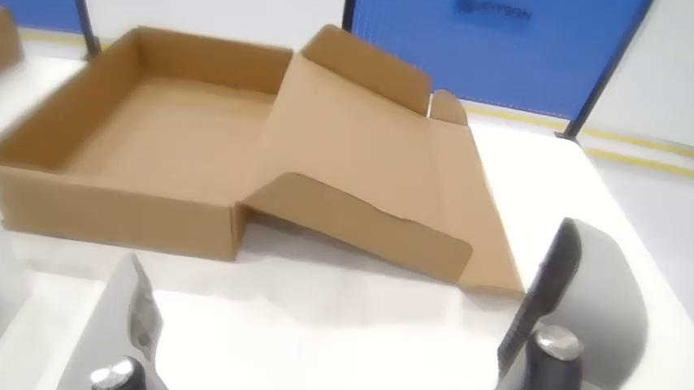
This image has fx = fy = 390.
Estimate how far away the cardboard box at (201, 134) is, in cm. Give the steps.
True size ≈ 49.0 cm
Edges: (32, 114), (480, 167)
Apparent size = √((480 − 32)² + (167 − 114)²) = 451 px
Distance = focal length × true size / apparent size = 390 × 49.0 / 451 = 42.4 cm
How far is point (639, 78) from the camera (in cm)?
224.6
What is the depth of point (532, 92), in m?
2.343
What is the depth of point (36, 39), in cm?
232.3
